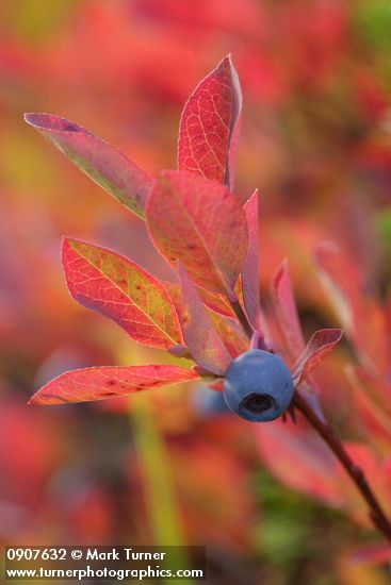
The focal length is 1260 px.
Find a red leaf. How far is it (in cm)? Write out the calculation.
Position in the image: (110, 383)
Endpoints: (31, 398), (195, 372)
Size in pixels = sqrt((195 - 31)^2 + (398 - 372)^2) = 166 px
Real size: about 1.9 cm
Distance = focal length * real size / size in pixels = 1260 * 1.9 / 166 = 14.4 cm
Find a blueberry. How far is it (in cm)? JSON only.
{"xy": [258, 386], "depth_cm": 13.5}
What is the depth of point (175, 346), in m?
0.14
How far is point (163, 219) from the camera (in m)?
0.14
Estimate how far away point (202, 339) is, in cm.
14.1
